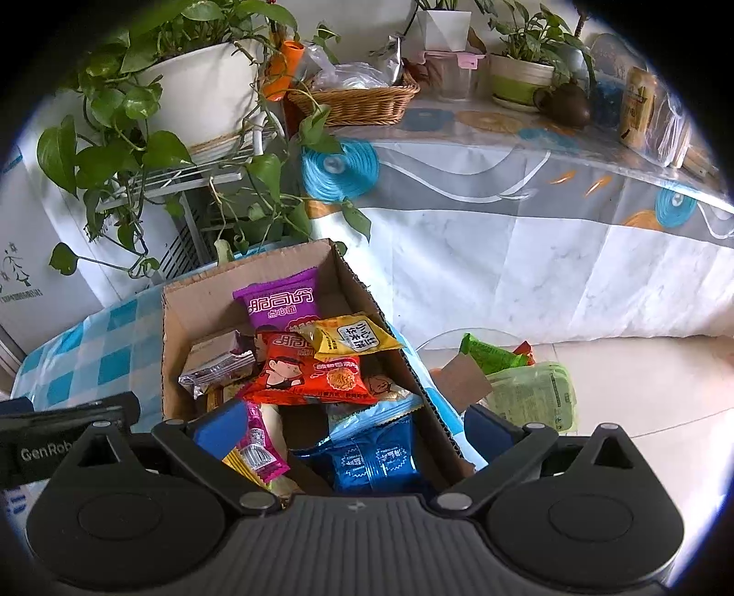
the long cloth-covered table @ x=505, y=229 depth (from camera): 18.5 in
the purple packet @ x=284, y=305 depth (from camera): 13.0 in
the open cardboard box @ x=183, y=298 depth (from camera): 12.8 in
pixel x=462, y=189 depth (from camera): 16.9 in
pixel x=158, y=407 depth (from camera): 12.2 in
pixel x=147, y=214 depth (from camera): 21.8 in
